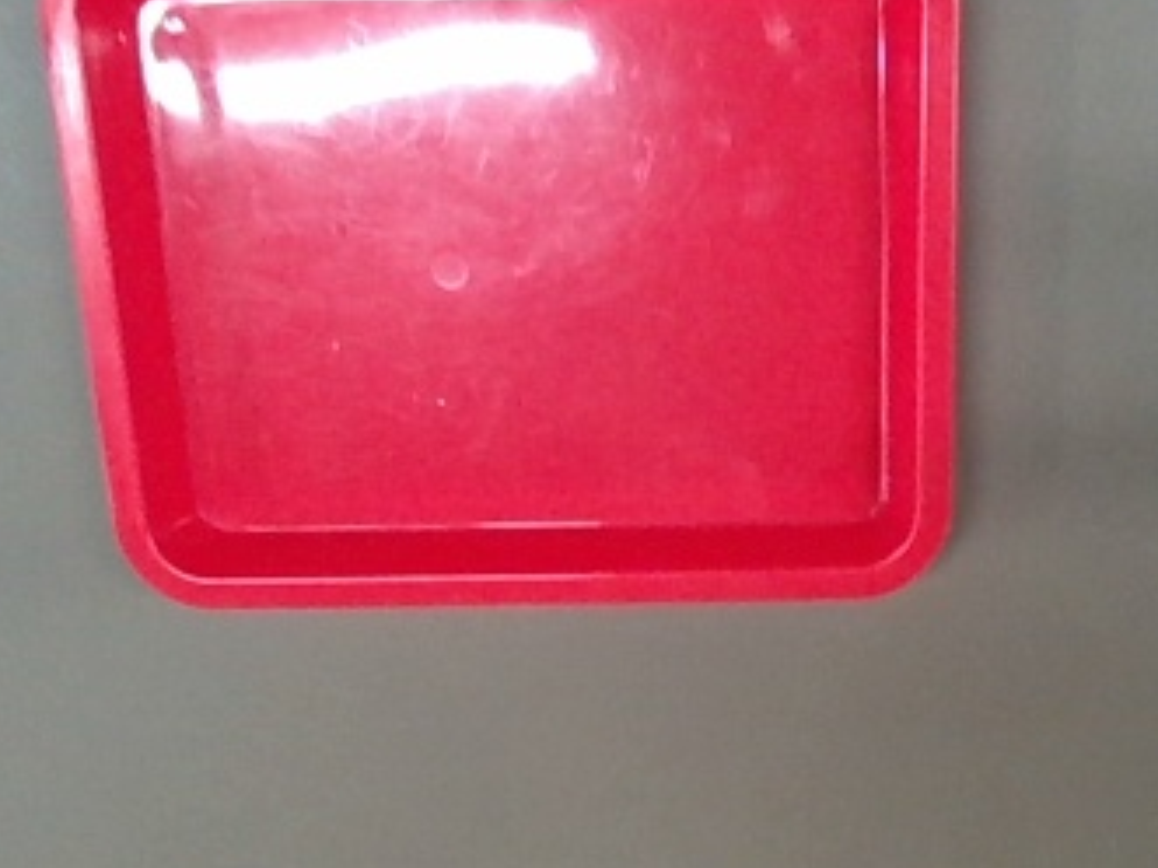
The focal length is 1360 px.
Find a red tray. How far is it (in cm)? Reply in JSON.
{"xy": [512, 232], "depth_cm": 53.5}
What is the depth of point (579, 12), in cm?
51.3
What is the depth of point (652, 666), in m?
0.584
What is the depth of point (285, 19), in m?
0.515
